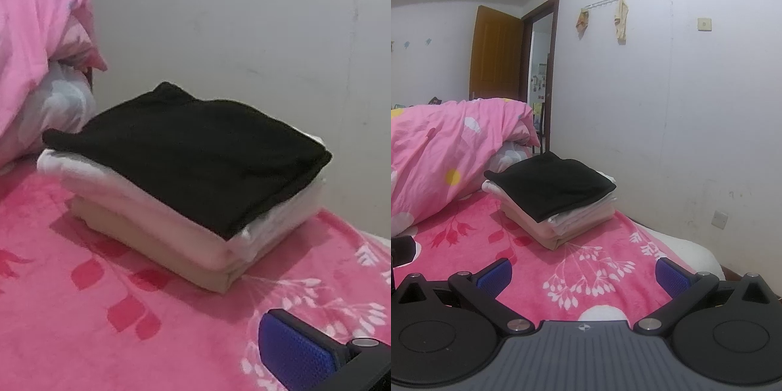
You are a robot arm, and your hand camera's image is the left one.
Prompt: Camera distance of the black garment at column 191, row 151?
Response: roughly 49.9 centimetres

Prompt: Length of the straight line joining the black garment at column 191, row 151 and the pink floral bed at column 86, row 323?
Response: roughly 20.0 centimetres

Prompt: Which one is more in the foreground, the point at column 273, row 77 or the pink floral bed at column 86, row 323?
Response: the pink floral bed at column 86, row 323

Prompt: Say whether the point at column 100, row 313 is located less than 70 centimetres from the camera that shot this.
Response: yes

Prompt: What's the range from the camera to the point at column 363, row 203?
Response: roughly 132.7 centimetres

